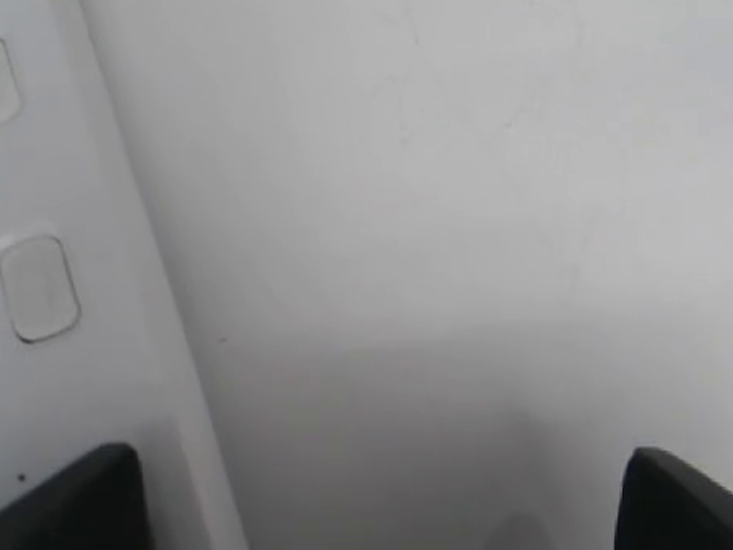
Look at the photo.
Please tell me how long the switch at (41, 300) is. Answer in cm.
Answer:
1.7 centimetres
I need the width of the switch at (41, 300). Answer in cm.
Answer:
1.1 centimetres
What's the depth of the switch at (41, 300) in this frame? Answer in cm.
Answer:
13.2 centimetres
